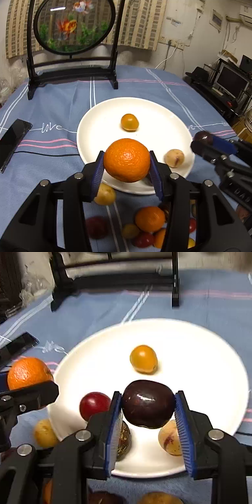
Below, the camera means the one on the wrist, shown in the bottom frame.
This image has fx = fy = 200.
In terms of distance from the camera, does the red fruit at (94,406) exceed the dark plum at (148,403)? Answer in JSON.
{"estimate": true}
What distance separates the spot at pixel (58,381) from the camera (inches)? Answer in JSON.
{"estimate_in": 10.7}
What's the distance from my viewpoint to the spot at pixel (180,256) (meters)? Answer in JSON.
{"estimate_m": 0.931}
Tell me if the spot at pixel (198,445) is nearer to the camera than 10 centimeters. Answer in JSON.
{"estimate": true}
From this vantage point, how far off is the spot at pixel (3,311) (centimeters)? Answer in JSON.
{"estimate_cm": 143.3}
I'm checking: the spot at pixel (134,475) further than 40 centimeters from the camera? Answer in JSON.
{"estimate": false}
